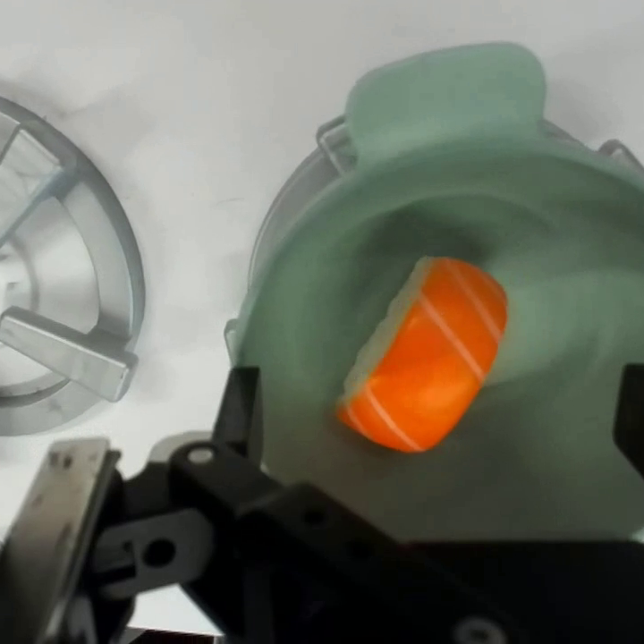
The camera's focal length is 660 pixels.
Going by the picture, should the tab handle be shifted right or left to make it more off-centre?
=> right
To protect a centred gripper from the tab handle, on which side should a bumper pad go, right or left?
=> right
